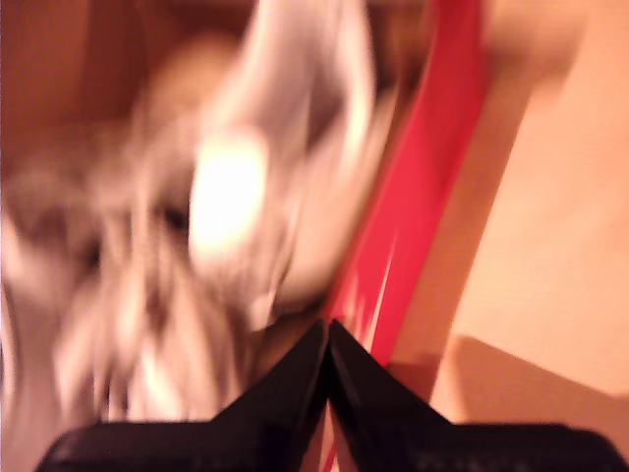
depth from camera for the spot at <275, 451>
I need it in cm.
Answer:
6.2 cm
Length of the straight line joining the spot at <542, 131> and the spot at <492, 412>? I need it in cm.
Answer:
14.3 cm
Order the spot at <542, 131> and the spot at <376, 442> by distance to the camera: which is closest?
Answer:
The spot at <376, 442>
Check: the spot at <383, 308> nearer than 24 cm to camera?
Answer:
Yep
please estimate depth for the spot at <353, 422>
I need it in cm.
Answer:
8.8 cm
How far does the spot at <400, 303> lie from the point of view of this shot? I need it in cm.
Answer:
20.4 cm
